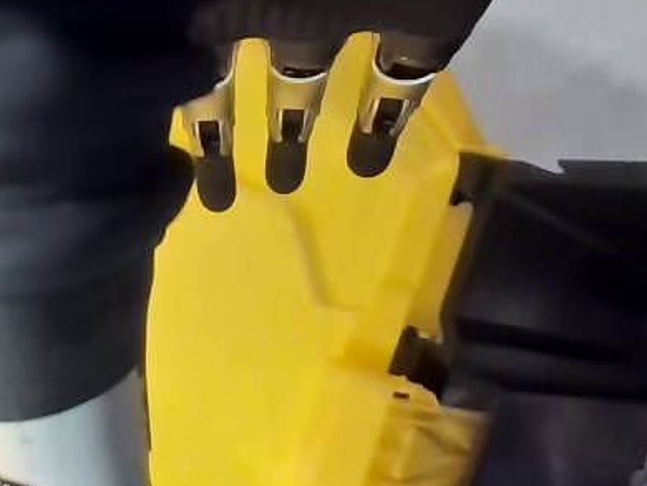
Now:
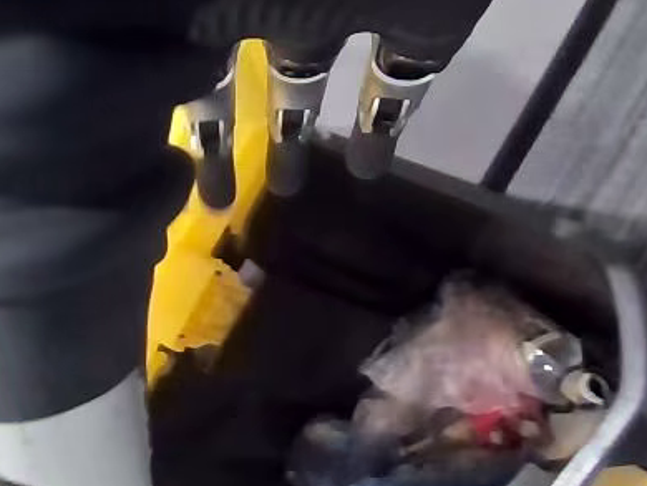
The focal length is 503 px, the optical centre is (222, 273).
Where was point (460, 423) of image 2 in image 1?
out of view
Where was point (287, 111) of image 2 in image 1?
on the gripper
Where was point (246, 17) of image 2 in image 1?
on the gripper
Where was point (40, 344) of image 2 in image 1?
on the gripper
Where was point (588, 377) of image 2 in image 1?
out of view
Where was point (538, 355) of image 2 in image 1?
out of view
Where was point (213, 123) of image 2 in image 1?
on the gripper
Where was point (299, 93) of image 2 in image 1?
on the gripper
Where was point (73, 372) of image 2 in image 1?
on the gripper
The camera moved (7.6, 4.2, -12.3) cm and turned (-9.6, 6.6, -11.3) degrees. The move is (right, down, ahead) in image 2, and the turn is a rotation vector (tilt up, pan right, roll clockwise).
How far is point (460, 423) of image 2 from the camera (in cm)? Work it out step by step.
Match in image 1: out of view, so can't triangulate
Depth by eye ≈ 50.3 cm
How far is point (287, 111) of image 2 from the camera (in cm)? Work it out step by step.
Match in image 1: it moves with the camera, so can't triangulate
Depth by eye ≈ 14.4 cm
